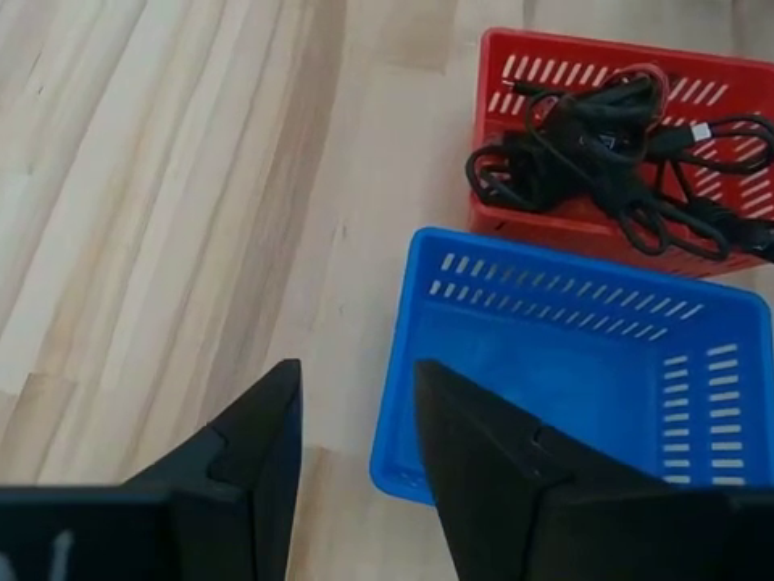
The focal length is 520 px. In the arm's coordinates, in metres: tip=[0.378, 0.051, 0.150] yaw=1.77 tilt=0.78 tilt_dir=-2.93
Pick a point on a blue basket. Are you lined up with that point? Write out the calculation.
Blue basket: at (623, 349)
Where the gripper would land if it went straight down: (341, 472)
Error right in the picture ≈ 0.148 m
Error up in the picture ≈ 0.059 m
Picture right, in the arm's axes = (cos(yaw), sin(yaw)) = (cos(1.77), sin(1.77)) = (-0.198, 0.980)
Picture up, in the arm's axes = (-sin(yaw), cos(yaw)) = (-0.980, -0.198)
Move = error right · picture right + error up · picture up = 0.148 · (-0.198, 0.980) + 0.059 · (-0.980, -0.198) = (-0.087, 0.133) m
Goal = tip + move = (0.378, 0.051) + (-0.087, 0.133) = (0.291, 0.184) m
Length of the move = √((-0.087)² + 0.133²) = 0.159 m
Lined up (within 0.02 m)? 0.159 ≥ 0.02, so no
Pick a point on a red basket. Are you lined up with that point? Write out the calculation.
Red basket: at (723, 86)
Where the gripper would land if it went straight down: (341, 472)
Error right in the picture ≈ 0.204 m
Error up in the picture ≈ 0.184 m
Picture right, in the arm's axes = (cos(yaw), sin(yaw)) = (cos(1.77), sin(1.77)) = (-0.198, 0.980)
Picture up, in the arm's axes = (-sin(yaw), cos(yaw)) = (-0.980, -0.198)
Move = error right · picture right + error up · picture up = 0.204 · (-0.198, 0.980) + 0.184 · (-0.980, -0.198) = (-0.221, 0.163) m
Goal = tip + move = (0.378, 0.051) + (-0.221, 0.163) = (0.157, 0.214) m
Length of the move = √((-0.221)² + 0.163²) = 0.275 m
Lined up (within 0.02 m)? 0.275 ≥ 0.02, so no
